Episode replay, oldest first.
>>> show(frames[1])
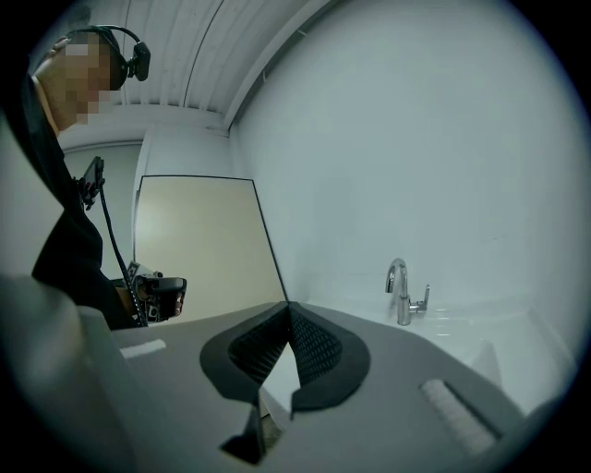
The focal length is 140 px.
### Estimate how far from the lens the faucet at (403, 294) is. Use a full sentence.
The depth of the faucet at (403, 294) is 39.4 cm.

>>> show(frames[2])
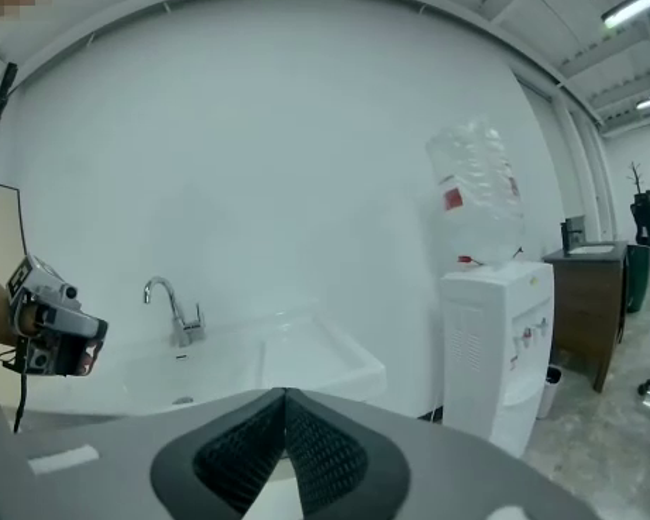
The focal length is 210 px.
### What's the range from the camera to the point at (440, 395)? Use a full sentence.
The estimated depth of the point at (440, 395) from the camera is 95.1 cm.

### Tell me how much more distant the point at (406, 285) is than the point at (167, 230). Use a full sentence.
Relative to the point at (167, 230), the point at (406, 285) is further back by 22.5 cm.

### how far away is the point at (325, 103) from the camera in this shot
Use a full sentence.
From the lens, the point at (325, 103) is about 88.6 cm away.

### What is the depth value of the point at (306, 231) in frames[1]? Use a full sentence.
The camera is separated from the point at (306, 231) in frames[1] by 81.2 cm.

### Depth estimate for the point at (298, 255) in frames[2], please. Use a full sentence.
The point at (298, 255) in frames[2] lies at roughly 81.5 cm from the camera.

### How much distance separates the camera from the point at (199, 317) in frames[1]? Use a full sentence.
Seen from the camera, the point at (199, 317) in frames[1] lies at a depth of 63.8 cm.

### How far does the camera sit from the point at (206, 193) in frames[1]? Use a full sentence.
The camera is separated from the point at (206, 193) in frames[1] by 93.3 cm.

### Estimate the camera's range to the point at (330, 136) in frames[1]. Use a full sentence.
From where the picture was taken, the point at (330, 136) in frames[1] is about 61.7 cm away.

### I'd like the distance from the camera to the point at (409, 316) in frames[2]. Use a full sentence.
From where the picture was taken, the point at (409, 316) in frames[2] is about 91.8 cm away.

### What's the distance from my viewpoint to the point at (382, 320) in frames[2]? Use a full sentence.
The image puts the point at (382, 320) in frames[2] at a depth of 88.5 cm.

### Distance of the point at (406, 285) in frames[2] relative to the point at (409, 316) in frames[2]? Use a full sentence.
A straight line from the point at (409, 316) in frames[2] to the point at (406, 285) in frames[2] would be 13.9 cm long.

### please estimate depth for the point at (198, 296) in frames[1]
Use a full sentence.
Along the camera's viewing axis, the point at (198, 296) in frames[1] is 68.2 cm out.

